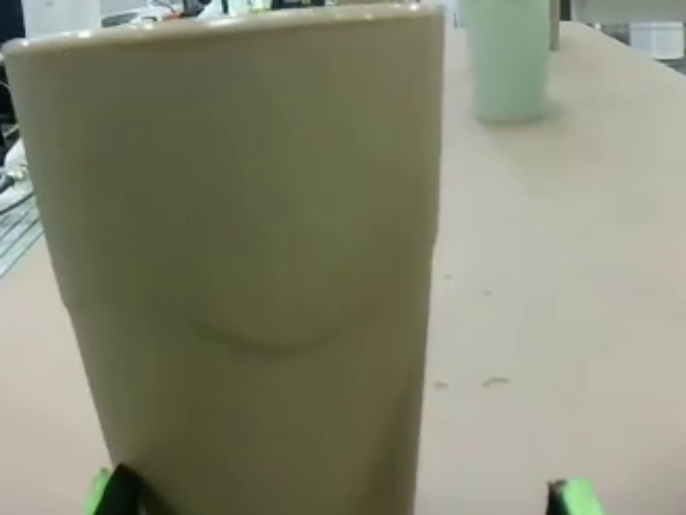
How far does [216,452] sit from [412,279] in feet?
0.146

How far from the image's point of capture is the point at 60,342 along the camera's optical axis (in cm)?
37.0

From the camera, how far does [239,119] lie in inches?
3.60

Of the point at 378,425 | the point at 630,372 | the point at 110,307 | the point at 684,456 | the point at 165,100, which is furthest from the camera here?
the point at 630,372

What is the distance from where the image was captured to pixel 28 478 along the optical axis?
268 mm

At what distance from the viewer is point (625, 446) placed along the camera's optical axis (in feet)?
0.835

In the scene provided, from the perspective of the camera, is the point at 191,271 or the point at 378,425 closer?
the point at 191,271

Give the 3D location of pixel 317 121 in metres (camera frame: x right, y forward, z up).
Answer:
(-0.003, 0.095, 0.017)

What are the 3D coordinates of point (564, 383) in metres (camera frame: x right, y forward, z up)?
(0.091, 0.296, -0.051)

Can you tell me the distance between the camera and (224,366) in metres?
0.114

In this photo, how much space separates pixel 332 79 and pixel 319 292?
1.25 inches

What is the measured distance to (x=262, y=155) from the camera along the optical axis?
0.094 meters

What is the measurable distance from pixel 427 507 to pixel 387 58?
180mm

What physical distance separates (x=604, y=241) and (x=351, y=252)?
0.336 metres

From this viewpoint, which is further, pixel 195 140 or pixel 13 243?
pixel 13 243

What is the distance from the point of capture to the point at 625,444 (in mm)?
256

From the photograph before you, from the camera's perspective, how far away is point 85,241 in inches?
4.22

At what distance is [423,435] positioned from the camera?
0.276 meters

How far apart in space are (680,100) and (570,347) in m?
0.465

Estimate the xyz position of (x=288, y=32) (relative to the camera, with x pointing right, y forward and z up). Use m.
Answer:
(-0.006, 0.089, 0.027)

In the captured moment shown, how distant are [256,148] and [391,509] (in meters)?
0.089

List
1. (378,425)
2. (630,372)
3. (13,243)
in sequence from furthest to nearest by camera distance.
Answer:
(13,243)
(630,372)
(378,425)

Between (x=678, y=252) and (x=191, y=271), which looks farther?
(x=678, y=252)
